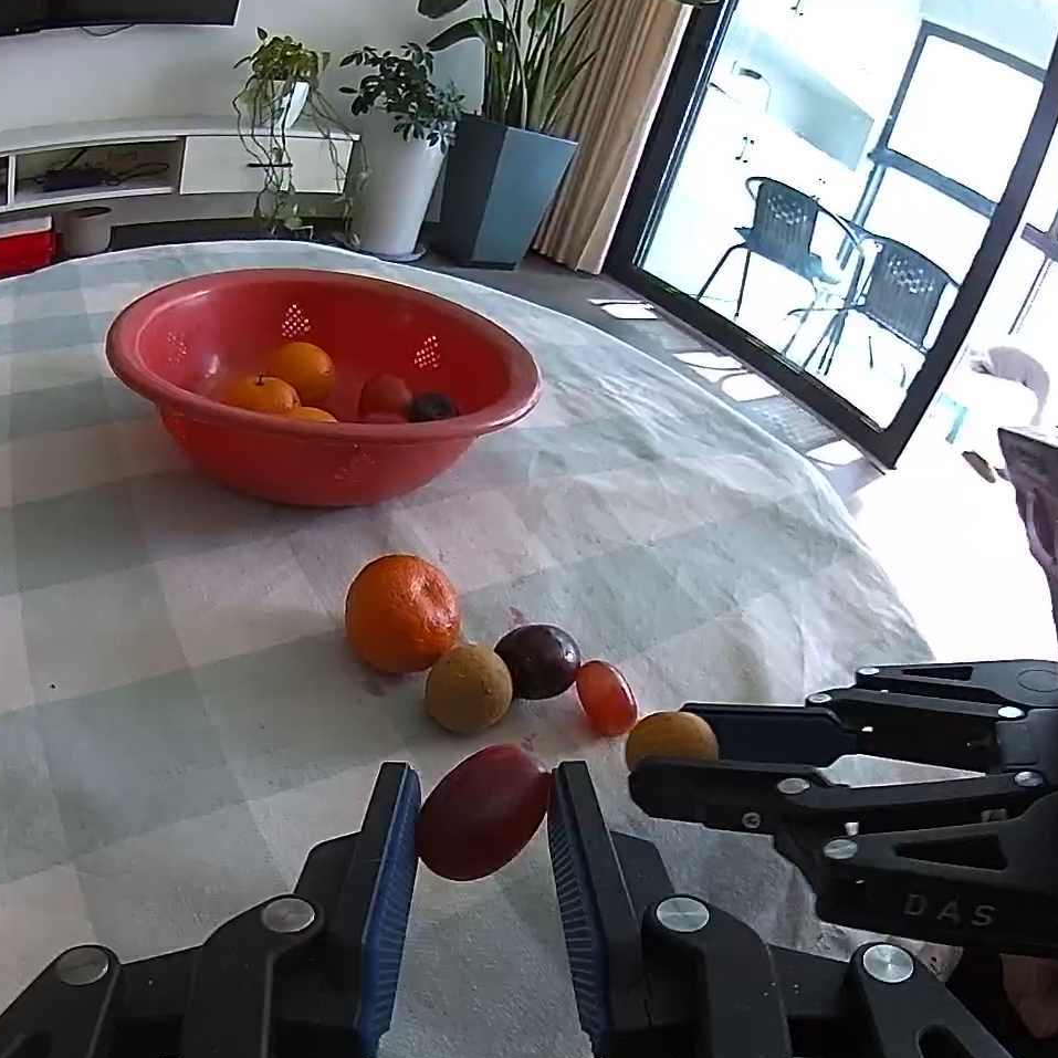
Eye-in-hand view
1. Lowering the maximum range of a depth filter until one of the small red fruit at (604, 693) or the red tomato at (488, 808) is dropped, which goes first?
The small red fruit
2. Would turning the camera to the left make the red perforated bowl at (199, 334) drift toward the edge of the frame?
No
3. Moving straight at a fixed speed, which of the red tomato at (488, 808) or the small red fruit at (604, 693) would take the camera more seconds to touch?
The small red fruit
